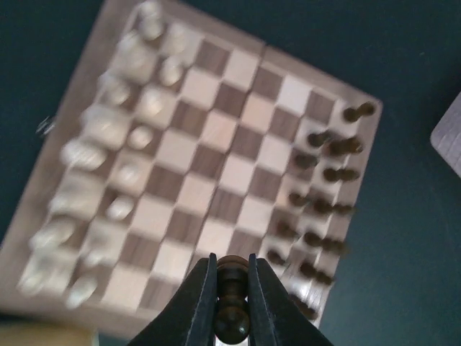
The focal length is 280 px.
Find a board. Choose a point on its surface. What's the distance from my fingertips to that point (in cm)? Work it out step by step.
Where the fingertips would meet: pixel (233, 272), depth ≈ 9.6 cm
Board: pixel (220, 174), depth ≈ 25.7 cm
Forward = object depth − fingertip depth = 25.7 − 9.6 = 16.1 cm
Right of the fingertips ≈ -1.1 cm
Down from the fingertips ≈ -3.3 cm
Distance = √(forward² + right² + down²) = √(16.1² + (-1.1)² + (-3.3)²) = 16.5 cm
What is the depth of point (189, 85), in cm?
25.2
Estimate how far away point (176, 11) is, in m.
0.252
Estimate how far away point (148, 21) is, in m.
0.242
